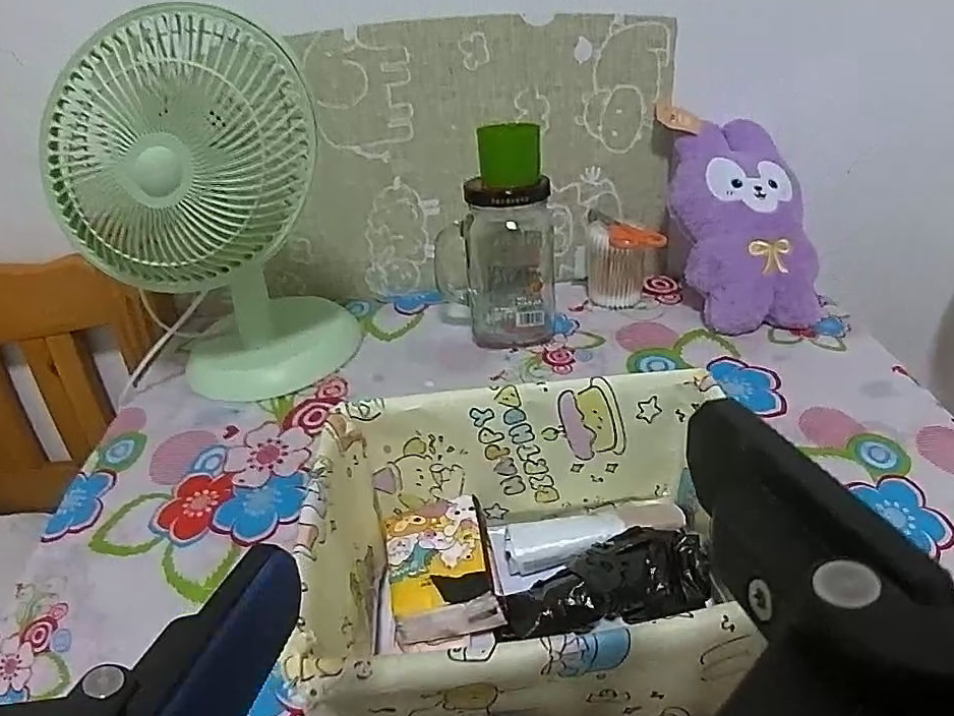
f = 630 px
Farther one, the pale yellow fabric basket near (528,688) or the green desk fan near (182,199)?
a. the pale yellow fabric basket
b. the green desk fan
-> b.
I want to know how far the crumpled black bag near (599,580) is from the cotton swab cup near (615,264).
a. 37.5 centimetres
b. 53.7 centimetres
-> a.
i need the depth for the cotton swab cup near (615,264)
a. 58.5 centimetres
b. 34.2 centimetres
c. 20.0 centimetres
d. 100.2 centimetres
-> a.
Could you tell me how far apart the cartoon tissue pack near (437,555) and the pale yellow fabric basket near (528,688) really are?
a. 10.7 centimetres
b. 6.2 centimetres
-> a.
